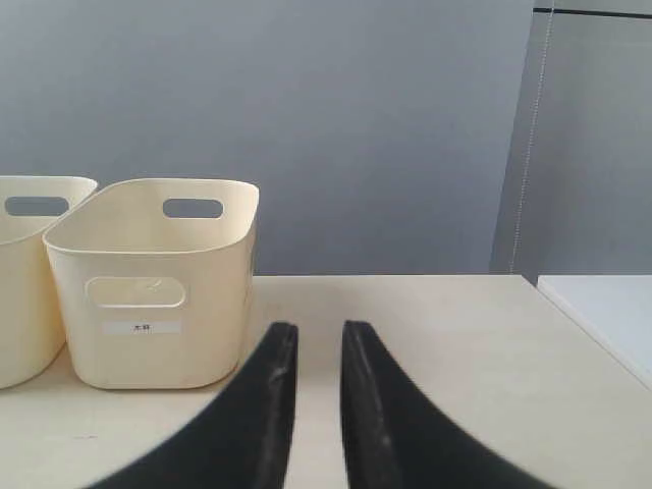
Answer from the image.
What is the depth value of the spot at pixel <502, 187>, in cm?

The camera is 105.0 cm from the spot at pixel <502, 187>.

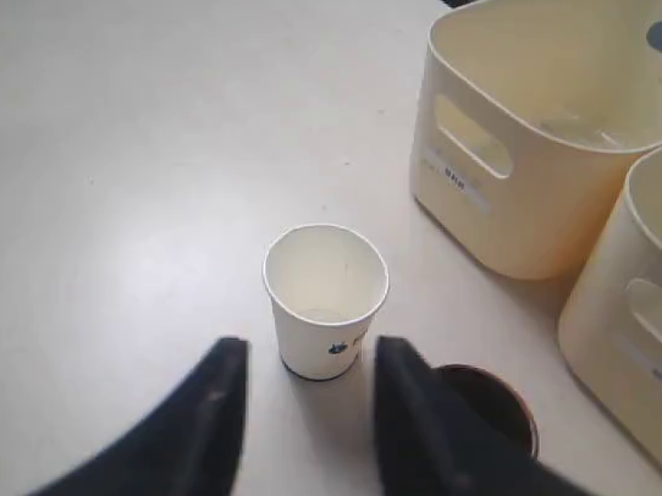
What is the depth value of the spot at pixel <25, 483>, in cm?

The camera is 6.9 cm from the spot at pixel <25, 483>.

